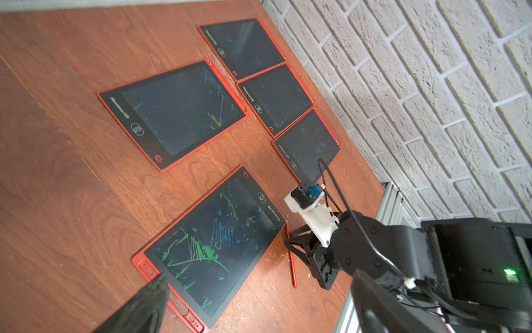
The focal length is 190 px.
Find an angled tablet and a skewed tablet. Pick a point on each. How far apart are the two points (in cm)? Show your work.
Angled tablet: at (244, 46), depth ≈ 46.7 cm
Skewed tablet: at (276, 94), depth ≈ 47.3 cm
Gap across the image ≈ 13.5 cm
Depth gap = 47.3 − 46.7 = 0.6 cm
Distance = √(gap across the image² + depth gap²) = √(13.5² + 0.6²) = 13.5 cm
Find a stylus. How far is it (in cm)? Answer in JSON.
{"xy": [294, 279], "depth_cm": 34.8}
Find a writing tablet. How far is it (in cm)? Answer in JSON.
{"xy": [180, 106], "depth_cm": 33.6}
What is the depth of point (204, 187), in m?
0.317
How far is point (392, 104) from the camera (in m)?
0.510
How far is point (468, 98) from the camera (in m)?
0.420
